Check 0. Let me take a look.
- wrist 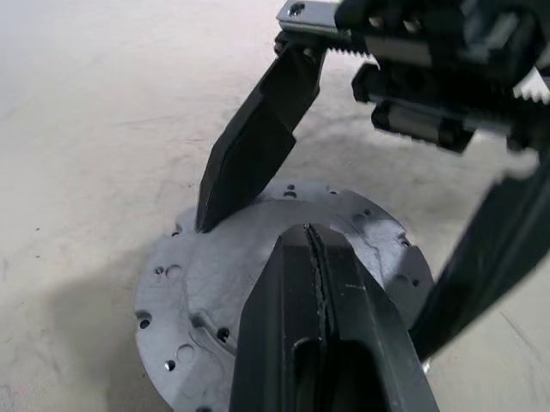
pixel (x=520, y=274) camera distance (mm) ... 71
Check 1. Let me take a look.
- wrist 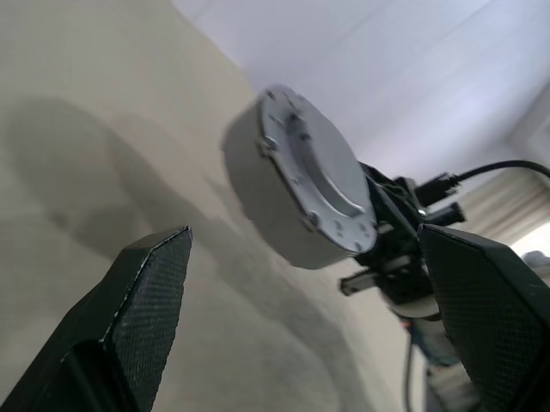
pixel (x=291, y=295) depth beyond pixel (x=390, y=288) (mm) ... 76
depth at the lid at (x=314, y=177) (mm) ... 144
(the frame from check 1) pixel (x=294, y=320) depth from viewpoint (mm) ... 274
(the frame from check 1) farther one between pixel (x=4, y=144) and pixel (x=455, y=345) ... pixel (x=4, y=144)
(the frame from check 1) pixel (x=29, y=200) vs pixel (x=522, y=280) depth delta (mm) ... 71
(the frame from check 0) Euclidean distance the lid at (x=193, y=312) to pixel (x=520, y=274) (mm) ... 85
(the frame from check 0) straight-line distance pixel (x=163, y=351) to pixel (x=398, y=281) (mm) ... 74
